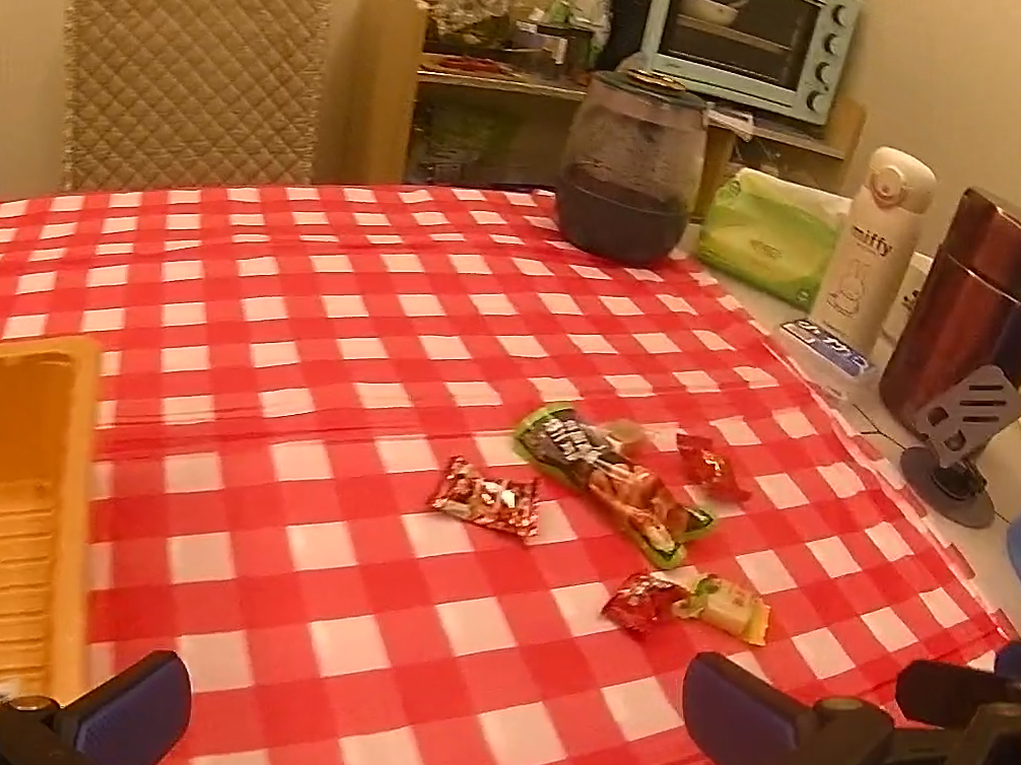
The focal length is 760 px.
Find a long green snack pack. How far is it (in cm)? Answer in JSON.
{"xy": [611, 482], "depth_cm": 37.7}
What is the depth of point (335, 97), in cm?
132.6
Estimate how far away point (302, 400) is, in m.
0.420
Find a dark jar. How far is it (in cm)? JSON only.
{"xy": [625, 177], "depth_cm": 59.6}
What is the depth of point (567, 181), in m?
0.632
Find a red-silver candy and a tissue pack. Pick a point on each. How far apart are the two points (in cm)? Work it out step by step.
Red-silver candy: pixel (487, 498), depth: about 36.7 cm
Tissue pack: pixel (762, 237), depth: about 65.7 cm
Difference in the image plane: about 37.5 cm
Depth difference = 65.7 - 36.7 = 29.0 cm
Total distance = sqrt(difference in the image plane^2 + depth difference^2) = sqrt(37.5^2 + 29.0^2) = 47.4 cm
